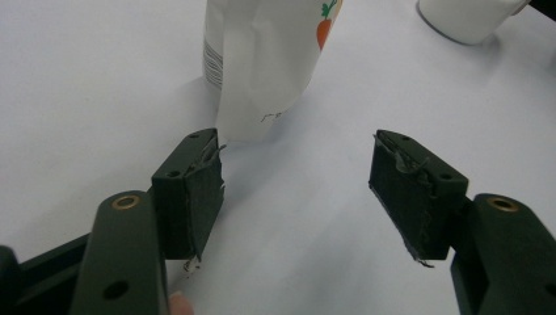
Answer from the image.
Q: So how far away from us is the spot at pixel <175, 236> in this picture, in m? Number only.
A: 0.076
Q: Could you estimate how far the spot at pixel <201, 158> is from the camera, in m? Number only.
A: 0.085
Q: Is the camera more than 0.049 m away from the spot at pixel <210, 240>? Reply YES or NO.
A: YES
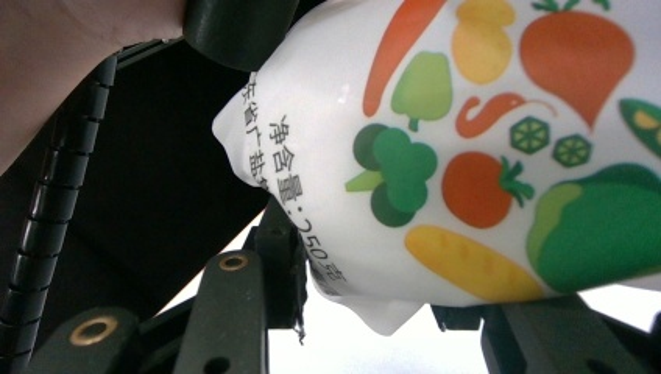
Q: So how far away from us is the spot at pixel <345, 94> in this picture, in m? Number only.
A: 0.065
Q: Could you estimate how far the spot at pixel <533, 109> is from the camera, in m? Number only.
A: 0.052
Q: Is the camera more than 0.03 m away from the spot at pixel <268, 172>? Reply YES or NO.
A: YES
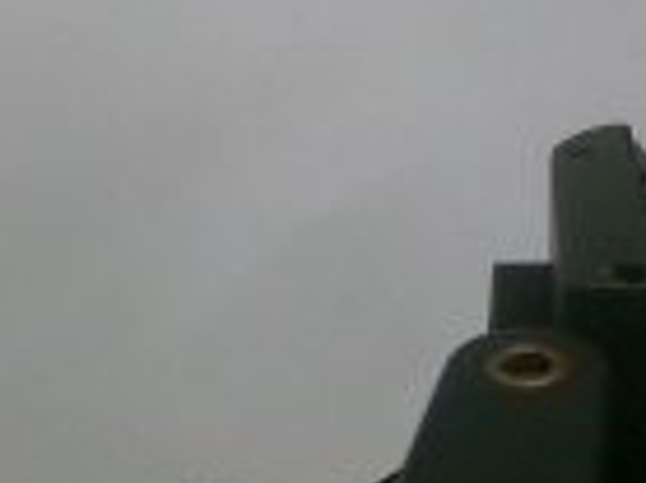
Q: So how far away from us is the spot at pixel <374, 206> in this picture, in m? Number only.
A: 0.193
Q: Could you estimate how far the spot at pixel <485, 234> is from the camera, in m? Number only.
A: 0.190
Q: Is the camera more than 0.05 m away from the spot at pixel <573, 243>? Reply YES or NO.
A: YES
